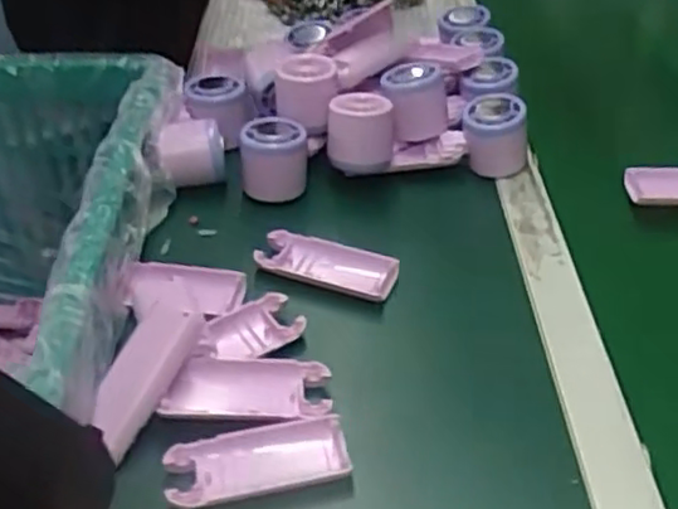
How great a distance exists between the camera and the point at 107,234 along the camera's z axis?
21.67 inches

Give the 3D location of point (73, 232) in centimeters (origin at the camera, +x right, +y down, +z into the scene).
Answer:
(-17.8, -1.5, 54.7)

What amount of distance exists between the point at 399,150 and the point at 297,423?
321 mm

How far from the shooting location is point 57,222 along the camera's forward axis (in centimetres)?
85.9

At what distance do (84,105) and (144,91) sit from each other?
11.6 cm

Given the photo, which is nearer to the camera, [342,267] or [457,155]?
[342,267]

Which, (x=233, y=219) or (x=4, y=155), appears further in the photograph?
(x=4, y=155)

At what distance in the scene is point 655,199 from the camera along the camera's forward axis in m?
0.667

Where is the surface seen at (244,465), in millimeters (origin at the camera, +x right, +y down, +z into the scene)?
(-58, 130, 496)

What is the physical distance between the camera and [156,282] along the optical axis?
592mm

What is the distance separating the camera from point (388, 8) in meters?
0.786

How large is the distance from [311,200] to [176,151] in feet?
0.398

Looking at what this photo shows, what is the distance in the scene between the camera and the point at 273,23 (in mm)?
987

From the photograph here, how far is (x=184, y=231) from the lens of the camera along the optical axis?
0.659 m

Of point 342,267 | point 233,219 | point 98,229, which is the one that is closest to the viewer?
point 98,229

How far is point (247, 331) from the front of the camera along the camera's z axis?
1.854 feet

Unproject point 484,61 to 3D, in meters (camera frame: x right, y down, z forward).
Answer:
(0.140, -0.185, 0.762)

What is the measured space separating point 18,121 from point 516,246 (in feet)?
1.641

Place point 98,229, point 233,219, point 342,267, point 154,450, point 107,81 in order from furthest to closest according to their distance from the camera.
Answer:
point 107,81 → point 233,219 → point 342,267 → point 98,229 → point 154,450

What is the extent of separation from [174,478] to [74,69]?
1.470 feet

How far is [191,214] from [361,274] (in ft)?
0.539

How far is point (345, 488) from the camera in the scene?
1.556 ft

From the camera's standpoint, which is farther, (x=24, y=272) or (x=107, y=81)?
(x=24, y=272)
